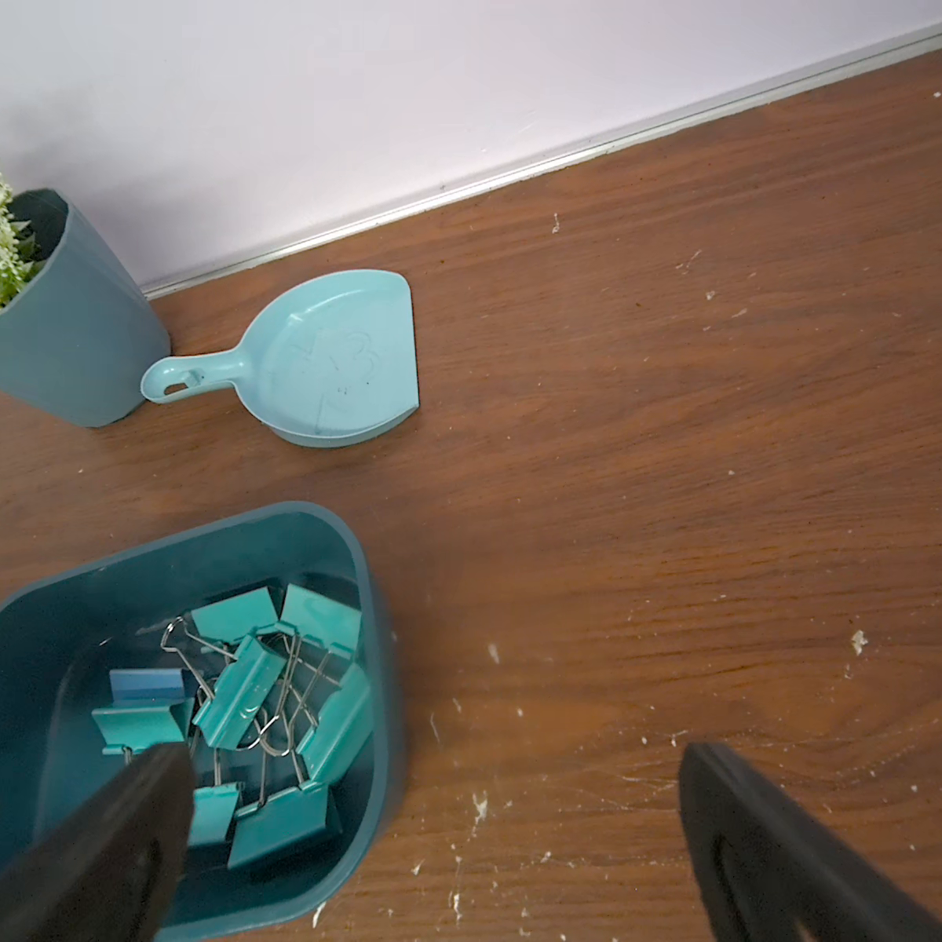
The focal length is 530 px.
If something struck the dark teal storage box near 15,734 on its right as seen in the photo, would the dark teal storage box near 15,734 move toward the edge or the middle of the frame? the edge
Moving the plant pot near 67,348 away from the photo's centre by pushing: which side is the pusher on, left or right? right
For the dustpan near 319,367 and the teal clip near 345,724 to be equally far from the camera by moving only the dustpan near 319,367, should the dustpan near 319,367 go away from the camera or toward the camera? toward the camera
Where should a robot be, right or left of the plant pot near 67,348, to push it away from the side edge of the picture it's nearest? left
